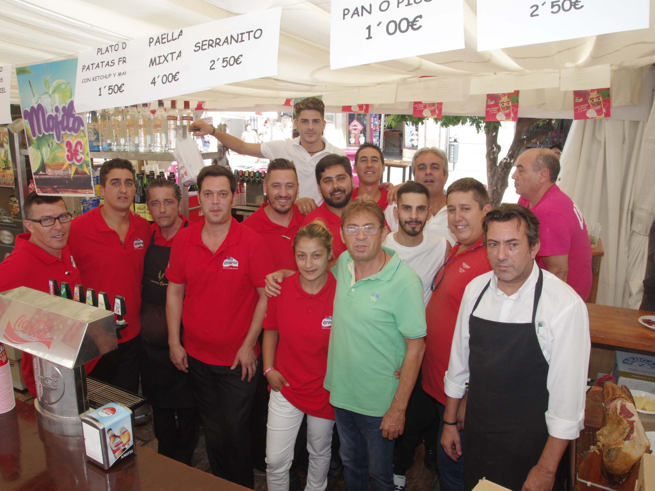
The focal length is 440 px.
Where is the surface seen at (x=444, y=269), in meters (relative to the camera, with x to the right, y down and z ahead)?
(0.61, 0.13, 2.33)

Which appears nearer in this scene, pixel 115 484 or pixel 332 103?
pixel 115 484

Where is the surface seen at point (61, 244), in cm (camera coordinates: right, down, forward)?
(-146, 0, 241)

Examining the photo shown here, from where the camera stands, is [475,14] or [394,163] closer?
[475,14]

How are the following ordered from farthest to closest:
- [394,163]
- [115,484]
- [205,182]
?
1. [394,163]
2. [205,182]
3. [115,484]

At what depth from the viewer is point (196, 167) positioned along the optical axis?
285 centimetres

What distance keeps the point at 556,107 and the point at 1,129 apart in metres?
4.79

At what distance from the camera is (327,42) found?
7.33 ft

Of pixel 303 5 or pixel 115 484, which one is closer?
pixel 115 484

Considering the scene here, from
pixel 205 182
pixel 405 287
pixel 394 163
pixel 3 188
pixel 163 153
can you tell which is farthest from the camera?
pixel 394 163

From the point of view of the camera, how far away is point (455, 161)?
41.8ft

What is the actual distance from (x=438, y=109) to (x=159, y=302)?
10.1ft

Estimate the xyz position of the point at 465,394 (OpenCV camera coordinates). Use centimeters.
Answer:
(64, 69, 207)

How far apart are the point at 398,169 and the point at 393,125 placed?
7.58m

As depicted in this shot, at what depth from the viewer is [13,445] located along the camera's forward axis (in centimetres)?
159

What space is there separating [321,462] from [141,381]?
1.30 metres

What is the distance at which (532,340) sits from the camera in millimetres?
1746

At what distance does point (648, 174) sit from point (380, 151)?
2.37 m

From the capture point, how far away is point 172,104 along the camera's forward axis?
17.5ft

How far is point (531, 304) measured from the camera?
1.77 m

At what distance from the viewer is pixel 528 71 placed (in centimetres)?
326

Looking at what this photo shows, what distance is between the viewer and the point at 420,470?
9.91ft

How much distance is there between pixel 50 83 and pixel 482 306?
2473mm
